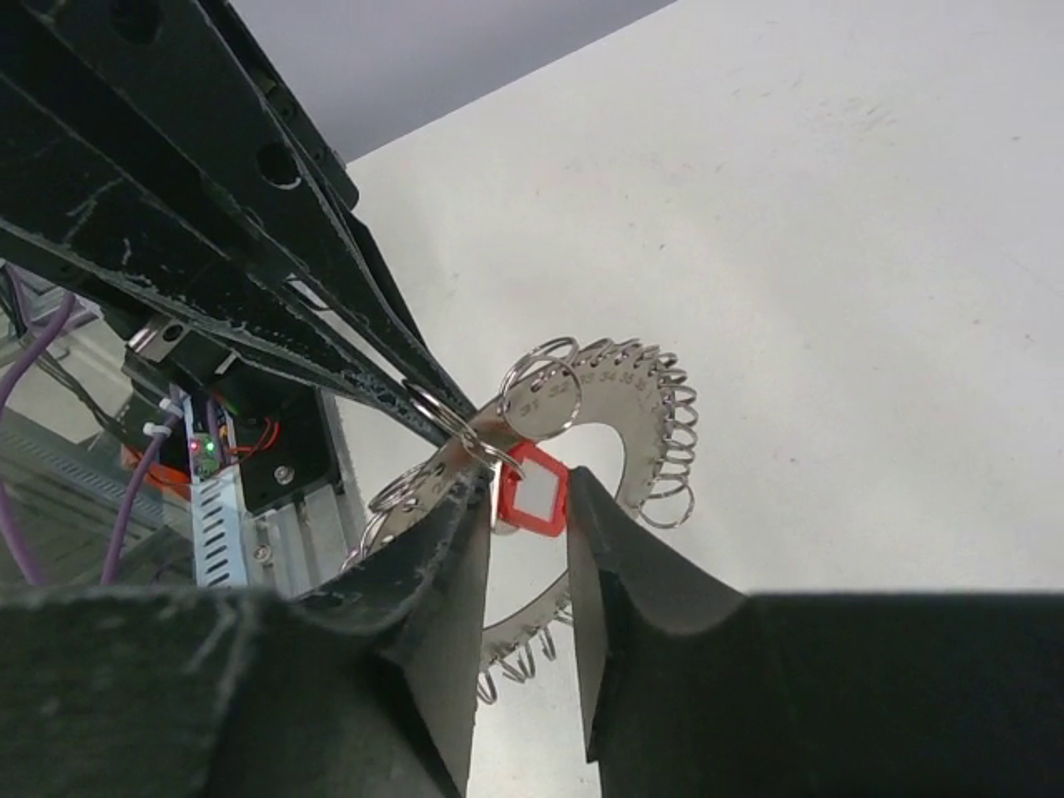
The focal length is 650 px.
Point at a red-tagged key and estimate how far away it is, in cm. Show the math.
Position in the image: (534, 499)
Edge pixels: (530, 531), (535, 447)
Size in the image = √((535 − 530)² + (531 − 447)²) = 84 px
Actual size ≈ 2.3 cm
Depth = focal length × actual size ÷ size in the image = 650 × 2.3 ÷ 84 = 17.8 cm
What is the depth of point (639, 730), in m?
0.06
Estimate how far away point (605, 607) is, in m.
0.08
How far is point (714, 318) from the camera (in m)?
0.44
